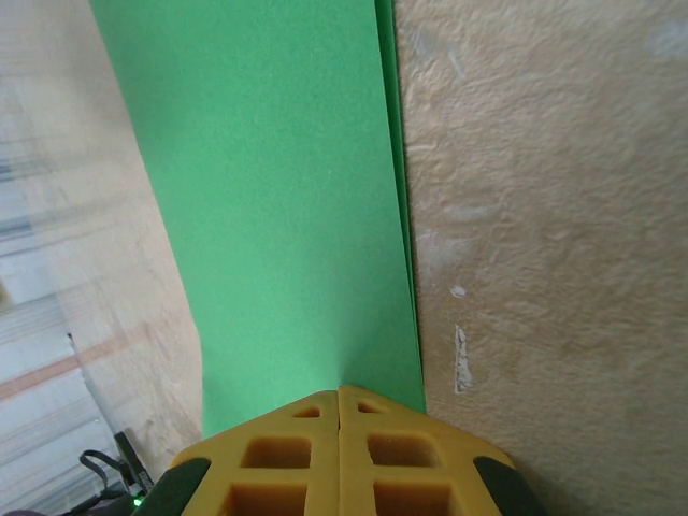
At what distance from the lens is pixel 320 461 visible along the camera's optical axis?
0.063m

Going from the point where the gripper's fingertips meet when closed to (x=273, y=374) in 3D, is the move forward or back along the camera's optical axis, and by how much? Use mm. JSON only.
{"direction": "forward", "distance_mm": 20}

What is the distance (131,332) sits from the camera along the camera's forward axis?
251 millimetres

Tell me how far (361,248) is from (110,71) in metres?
0.116

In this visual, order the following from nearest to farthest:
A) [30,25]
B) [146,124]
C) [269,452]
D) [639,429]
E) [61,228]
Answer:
[639,429] → [269,452] → [146,124] → [30,25] → [61,228]

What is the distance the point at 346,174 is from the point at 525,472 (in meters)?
0.053

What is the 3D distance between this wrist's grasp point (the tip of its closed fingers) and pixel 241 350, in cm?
4.5

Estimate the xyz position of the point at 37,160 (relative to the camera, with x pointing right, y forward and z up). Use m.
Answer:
(-0.221, 0.305, 0.069)

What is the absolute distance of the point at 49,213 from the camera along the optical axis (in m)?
0.342

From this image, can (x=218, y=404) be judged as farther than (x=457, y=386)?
Yes

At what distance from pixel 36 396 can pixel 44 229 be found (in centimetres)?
34.3

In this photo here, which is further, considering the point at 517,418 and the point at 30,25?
the point at 30,25

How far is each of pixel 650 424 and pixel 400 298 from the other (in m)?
0.035

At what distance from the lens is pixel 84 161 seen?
19.9 cm

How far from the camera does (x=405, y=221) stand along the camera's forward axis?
0.206 feet

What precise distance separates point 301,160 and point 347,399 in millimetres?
47

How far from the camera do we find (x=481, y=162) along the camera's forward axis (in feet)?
0.169

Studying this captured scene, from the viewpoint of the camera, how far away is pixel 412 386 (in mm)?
74

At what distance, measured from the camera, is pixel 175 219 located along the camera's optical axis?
133mm

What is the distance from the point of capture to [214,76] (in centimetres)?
8.8

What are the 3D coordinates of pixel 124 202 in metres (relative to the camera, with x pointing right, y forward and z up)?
(-0.089, 0.172, 0.022)

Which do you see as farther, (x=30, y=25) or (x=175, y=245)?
(x=30, y=25)

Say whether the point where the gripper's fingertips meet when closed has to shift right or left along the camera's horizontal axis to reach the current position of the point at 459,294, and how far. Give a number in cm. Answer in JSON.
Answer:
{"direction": "right", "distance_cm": 1.6}

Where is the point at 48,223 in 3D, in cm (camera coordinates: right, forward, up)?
(-25.8, 37.0, 2.9)

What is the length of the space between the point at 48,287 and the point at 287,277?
2.032 feet

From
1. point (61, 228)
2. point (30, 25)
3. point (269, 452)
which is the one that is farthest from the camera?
point (61, 228)

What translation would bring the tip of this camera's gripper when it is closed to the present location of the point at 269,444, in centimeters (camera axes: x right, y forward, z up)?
(-1.3, -2.2, 0.2)
